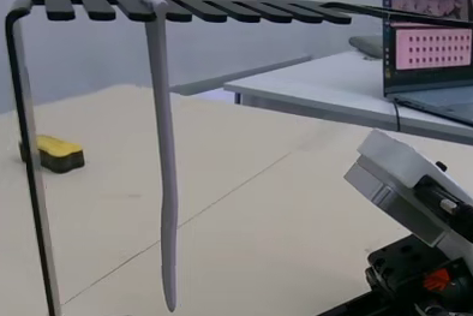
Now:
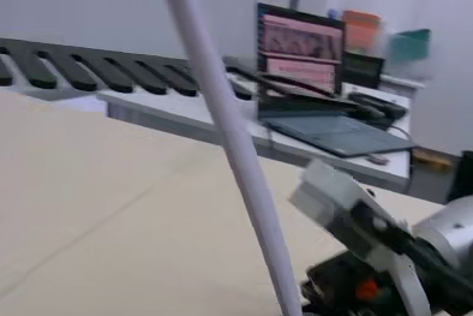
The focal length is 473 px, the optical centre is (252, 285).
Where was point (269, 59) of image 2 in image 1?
[397, 30]
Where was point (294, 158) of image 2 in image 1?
[424, 131]
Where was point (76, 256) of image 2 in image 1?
[196, 228]
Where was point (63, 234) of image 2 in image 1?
[185, 209]
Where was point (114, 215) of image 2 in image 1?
[234, 192]
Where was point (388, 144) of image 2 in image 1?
out of view
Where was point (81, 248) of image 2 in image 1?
[201, 221]
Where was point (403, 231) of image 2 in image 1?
moved
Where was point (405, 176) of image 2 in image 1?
out of view
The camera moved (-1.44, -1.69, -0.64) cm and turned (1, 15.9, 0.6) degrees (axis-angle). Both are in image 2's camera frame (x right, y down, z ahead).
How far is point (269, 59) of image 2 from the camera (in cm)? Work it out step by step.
Match in image 1: (397, 30)
Lens distortion: too large to triangulate
Depth ≈ 96.8 cm
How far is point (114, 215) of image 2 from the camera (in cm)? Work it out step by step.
Match in image 1: (234, 192)
Lens distortion: small
Corrected for the turn = (234, 192) rotated by (-1, -15.9, -0.6) degrees = (97, 197)
Parallax in y = 197 - 215 = -18 px
Pixels from centre = 197 - 285 = -88 px
Depth = (focal length × move down - pixels from centre × move ahead) / parallax = (473 × (-1.69) - (-88) × (-0.64)) / (-18) = (-799.37 - 56.32) / (-18) = -855.69 / (-18) = 47.5 cm
